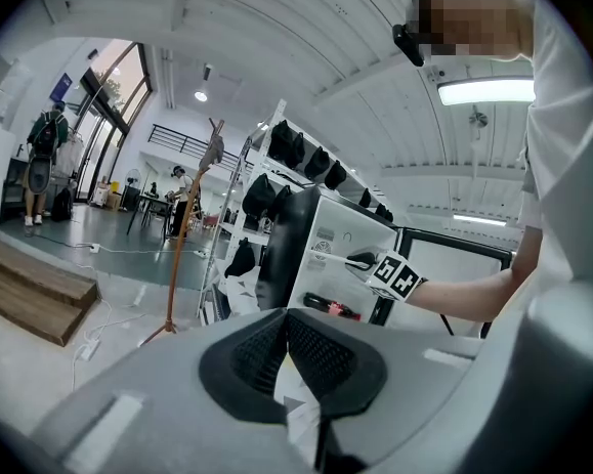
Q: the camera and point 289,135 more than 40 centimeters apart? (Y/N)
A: Y
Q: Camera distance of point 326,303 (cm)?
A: about 61.4 centimeters
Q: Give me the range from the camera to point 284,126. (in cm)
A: about 87.3 centimeters
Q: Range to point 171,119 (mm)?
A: about 4195 millimeters
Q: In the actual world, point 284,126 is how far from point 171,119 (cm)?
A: about 724.9 centimeters
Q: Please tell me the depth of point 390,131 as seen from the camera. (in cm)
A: about 180.8 centimeters
